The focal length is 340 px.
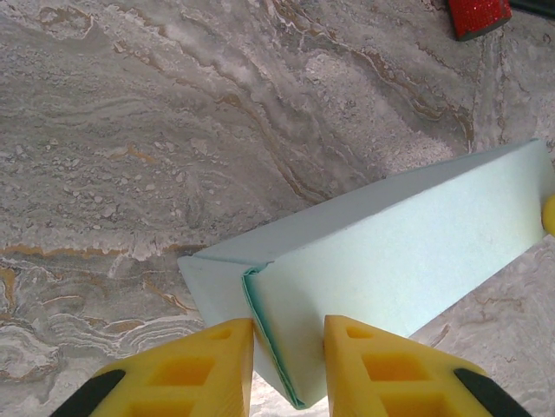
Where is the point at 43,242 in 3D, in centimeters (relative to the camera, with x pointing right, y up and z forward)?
(-10.8, -1.5, 15.2)

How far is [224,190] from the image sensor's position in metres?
0.191

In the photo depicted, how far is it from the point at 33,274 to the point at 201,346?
12.1 centimetres

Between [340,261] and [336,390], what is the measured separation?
0.037m

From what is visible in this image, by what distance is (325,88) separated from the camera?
227mm

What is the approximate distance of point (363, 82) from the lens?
0.241 metres

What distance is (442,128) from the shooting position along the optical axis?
275mm

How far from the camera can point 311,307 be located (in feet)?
0.309

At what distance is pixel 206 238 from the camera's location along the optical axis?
18.5 cm

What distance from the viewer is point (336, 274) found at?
0.099 metres

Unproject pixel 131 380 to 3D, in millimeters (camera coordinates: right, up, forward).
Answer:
(-27, -31, 61)

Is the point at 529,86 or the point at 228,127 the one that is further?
the point at 529,86

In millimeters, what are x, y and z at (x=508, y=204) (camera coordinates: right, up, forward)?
(91, 2, 136)

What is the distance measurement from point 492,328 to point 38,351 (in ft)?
1.038

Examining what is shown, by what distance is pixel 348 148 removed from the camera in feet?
0.759

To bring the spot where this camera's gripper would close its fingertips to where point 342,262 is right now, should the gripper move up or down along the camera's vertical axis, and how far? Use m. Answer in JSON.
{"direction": "up", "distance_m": 0.019}

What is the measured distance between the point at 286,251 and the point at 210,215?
101 millimetres

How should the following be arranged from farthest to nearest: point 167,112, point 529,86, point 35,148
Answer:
1. point 529,86
2. point 167,112
3. point 35,148

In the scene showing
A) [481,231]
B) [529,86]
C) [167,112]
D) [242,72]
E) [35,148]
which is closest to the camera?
[481,231]

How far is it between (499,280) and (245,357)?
0.291m

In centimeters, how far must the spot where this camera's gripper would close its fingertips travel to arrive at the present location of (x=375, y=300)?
3.1

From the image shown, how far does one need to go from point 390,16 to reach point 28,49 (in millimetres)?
237

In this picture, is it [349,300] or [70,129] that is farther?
[70,129]

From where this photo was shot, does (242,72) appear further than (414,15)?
No

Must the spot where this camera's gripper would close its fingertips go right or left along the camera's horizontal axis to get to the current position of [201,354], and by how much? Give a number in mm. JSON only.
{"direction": "left", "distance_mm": 18}

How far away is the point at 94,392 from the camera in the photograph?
57 millimetres

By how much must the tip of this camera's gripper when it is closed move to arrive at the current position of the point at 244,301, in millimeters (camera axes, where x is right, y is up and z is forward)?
(-12, 9, 4)
